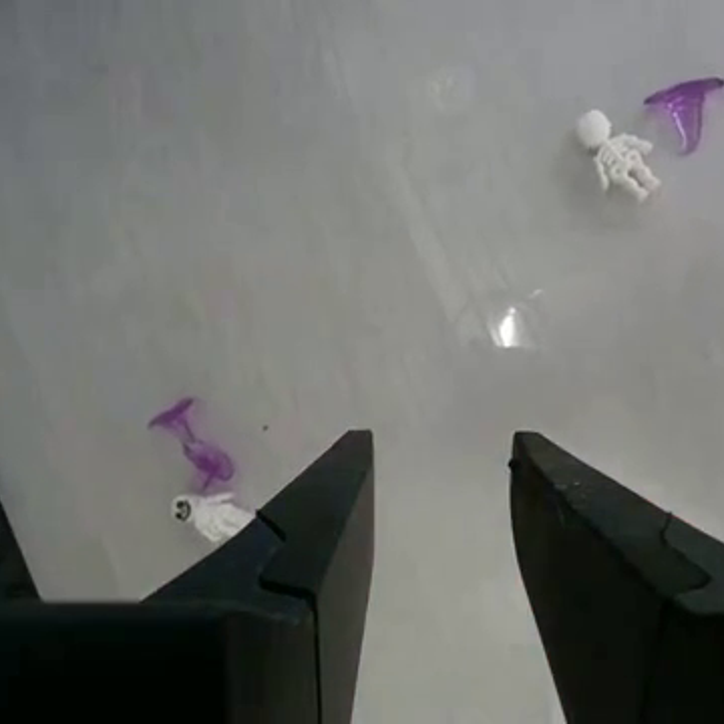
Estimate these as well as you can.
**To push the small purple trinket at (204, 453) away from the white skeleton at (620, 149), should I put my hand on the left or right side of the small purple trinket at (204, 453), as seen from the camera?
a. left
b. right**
b

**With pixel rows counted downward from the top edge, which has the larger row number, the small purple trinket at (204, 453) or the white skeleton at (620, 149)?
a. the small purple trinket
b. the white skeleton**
a

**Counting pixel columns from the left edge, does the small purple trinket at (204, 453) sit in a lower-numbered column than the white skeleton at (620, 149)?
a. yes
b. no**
a

